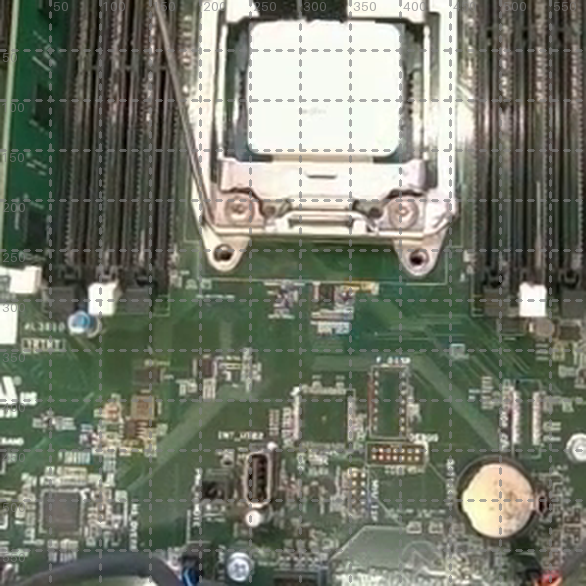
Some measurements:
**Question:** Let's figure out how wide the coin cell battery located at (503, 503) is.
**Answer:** roughly 2.0 centimetres

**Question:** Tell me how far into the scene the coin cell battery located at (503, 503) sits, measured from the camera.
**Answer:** roughly 21.3 centimetres

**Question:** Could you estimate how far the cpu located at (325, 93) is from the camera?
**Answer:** roughly 22.2 centimetres

